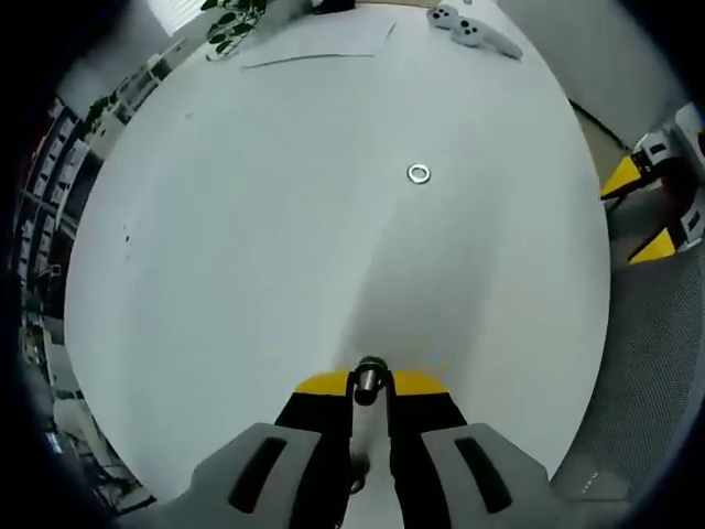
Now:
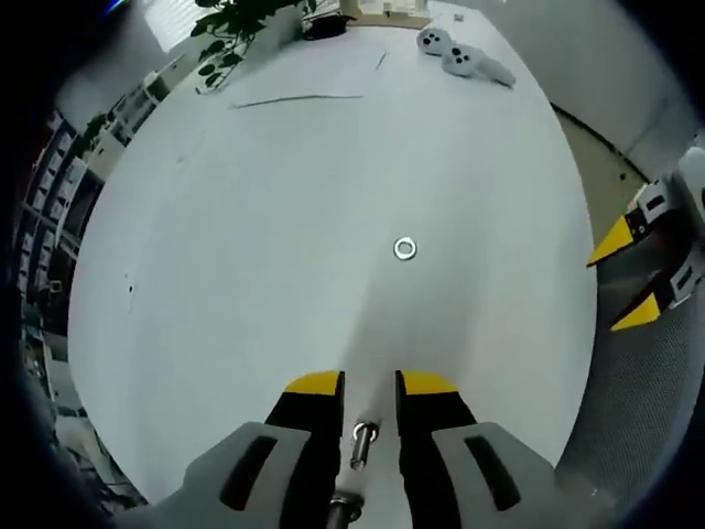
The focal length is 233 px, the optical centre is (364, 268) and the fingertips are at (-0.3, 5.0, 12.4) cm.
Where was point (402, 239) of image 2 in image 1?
[415, 165]
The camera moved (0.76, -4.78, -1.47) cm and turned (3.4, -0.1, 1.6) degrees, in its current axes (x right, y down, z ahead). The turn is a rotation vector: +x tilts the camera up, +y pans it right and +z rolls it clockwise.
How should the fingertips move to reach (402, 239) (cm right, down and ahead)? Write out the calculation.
Match in image 1: (415, 165)
Lens distortion: too large to triangulate
Estimated depth ≈ 19.2 cm
Right of the camera = (x - centre x) * depth / focal length = (402 - 364) * 19.2 / 233 = 3.1 cm
Down from the camera = (y - centre y) * depth / focal length = (239 - 268) * 19.2 / 233 = -2.4 cm
Offset = (right, down, depth) - fingertips = (3.1, -2.4, 19.2) - (-0.3, 5.0, 12.4) = (3.4, -7.4, 6.8) cm
Between the fingers? no
